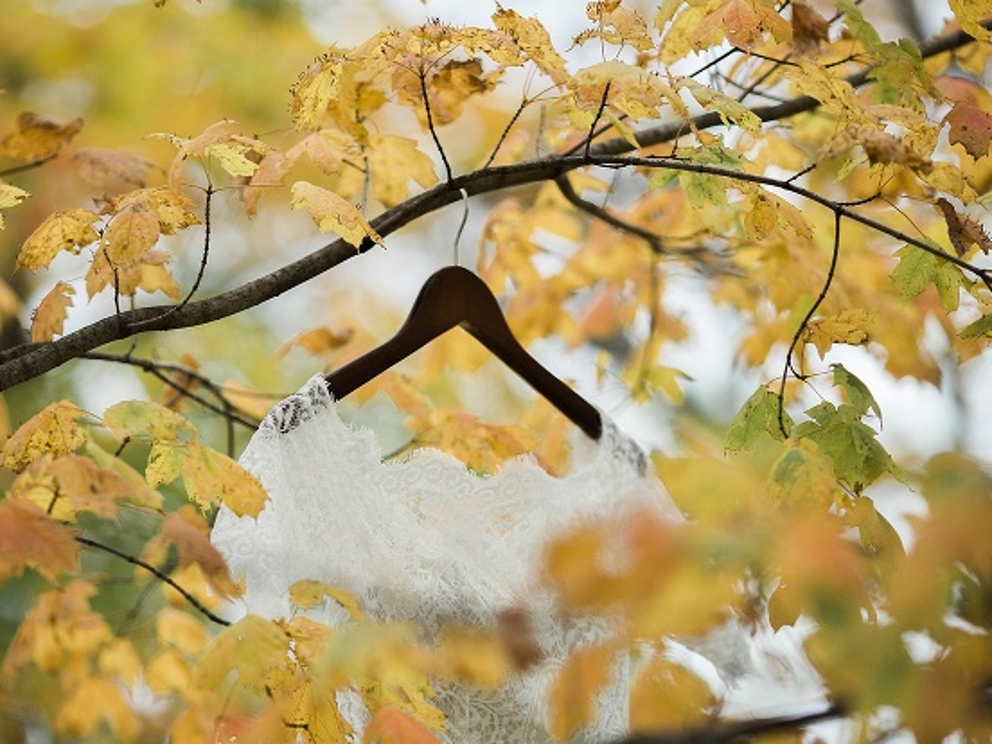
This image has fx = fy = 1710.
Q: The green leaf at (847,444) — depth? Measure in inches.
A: 68.8 inches
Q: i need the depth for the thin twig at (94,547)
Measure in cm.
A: 179.0 centimetres
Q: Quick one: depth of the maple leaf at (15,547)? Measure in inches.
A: 64.6 inches
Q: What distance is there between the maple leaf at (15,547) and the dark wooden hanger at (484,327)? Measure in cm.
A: 59.7 centimetres
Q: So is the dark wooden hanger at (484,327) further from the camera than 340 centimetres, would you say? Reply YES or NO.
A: NO
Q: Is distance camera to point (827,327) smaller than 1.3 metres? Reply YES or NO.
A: NO
